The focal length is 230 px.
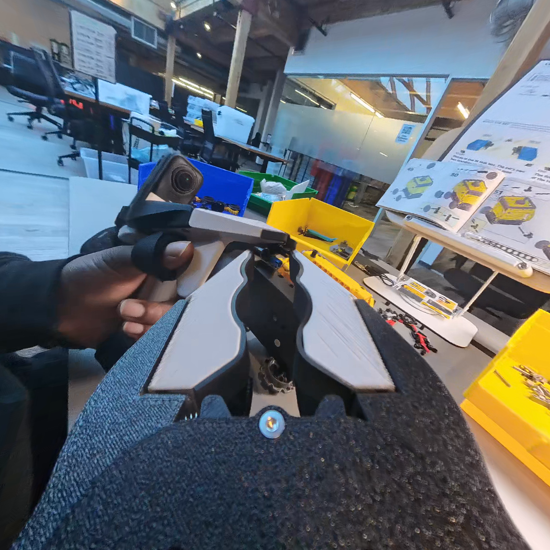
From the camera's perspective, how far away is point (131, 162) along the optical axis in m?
1.995

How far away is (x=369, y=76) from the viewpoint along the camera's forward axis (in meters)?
4.080

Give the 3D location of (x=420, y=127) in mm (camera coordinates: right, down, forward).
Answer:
(2232, -2267, 3535)

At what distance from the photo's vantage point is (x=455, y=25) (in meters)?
3.083

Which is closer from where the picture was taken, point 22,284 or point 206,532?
point 206,532

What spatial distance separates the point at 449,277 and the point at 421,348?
75.54 inches

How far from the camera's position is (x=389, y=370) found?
0.067m

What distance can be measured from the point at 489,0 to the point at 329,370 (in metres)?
5.082

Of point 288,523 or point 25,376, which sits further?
point 25,376

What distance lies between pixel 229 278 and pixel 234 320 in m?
0.028

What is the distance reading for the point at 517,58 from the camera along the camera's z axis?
1.784 metres

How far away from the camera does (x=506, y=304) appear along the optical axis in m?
1.711

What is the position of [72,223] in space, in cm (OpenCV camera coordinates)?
(-33.8, -8.6, 38.4)

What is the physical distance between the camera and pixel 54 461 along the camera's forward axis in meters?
0.149

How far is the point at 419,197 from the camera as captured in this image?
47.1 cm

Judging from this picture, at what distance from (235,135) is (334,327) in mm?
4705

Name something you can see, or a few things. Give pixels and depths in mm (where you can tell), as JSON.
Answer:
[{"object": "green bin", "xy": [276, 190], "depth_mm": 829}, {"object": "stand", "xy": [438, 234], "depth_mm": 435}, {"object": "blue bin", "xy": [220, 184], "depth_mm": 707}, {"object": "yellow brick model", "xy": [333, 273]}, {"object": "black block", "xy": [267, 300], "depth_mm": 224}]

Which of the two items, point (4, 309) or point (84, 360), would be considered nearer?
point (4, 309)
